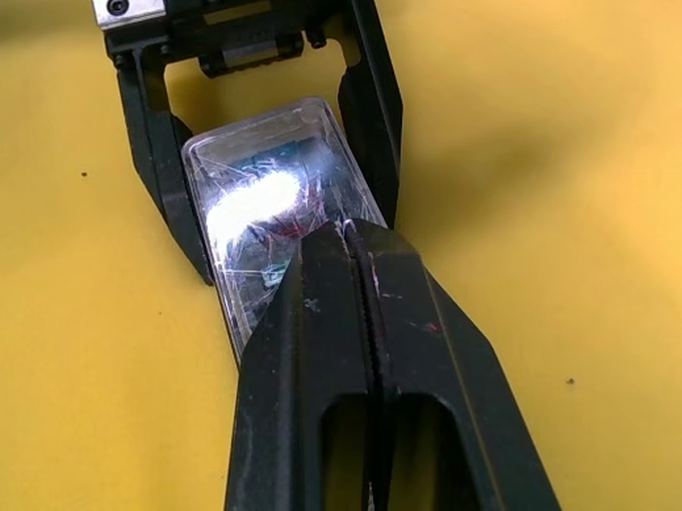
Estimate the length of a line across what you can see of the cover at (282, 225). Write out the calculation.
True size: about 4.0 cm
Endpoints: (209, 250), (371, 195)
Size in pixels = sqrt((371 - 209)^2 + (250 - 195)^2) = 171 px
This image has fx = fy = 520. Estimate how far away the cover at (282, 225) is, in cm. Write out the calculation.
Depth = focal length * true size / size in pixels = 520 * 4.0 / 171 = 12.2 cm
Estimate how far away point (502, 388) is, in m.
0.061
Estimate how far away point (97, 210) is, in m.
0.157
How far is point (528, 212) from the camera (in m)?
0.148
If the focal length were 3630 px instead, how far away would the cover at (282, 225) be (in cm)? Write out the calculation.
Depth = focal length * true size / size in pixels = 3630 * 4.0 / 171 = 84.9 cm
